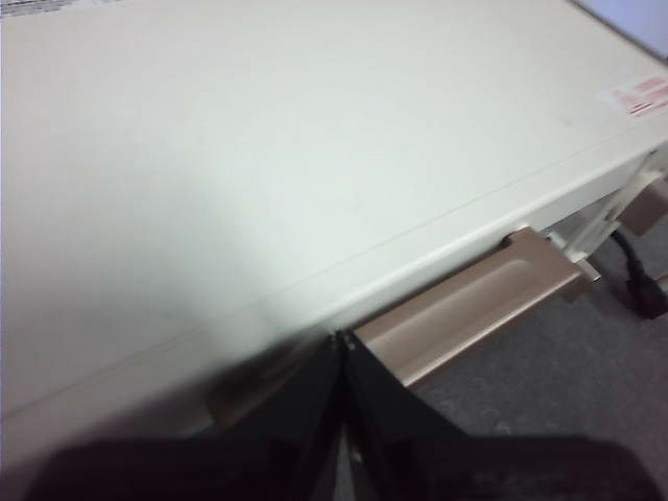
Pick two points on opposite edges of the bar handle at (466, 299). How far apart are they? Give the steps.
Real size ≈ 2.6 cm
Edge pixels: (452, 276), (488, 334)
Size in pixels = √((488 - 452)² + (334 - 276)²) = 68 px
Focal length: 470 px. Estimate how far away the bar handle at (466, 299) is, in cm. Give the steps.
Depth = focal length × real size / size in pixels = 470 × 2.6 / 68 = 18.0 cm
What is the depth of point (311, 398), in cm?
9.2
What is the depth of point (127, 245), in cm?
15.6
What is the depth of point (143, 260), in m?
0.153
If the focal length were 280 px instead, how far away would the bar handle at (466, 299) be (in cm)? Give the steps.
Depth = focal length × real size / size in pixels = 280 × 2.6 / 68 = 10.7 cm
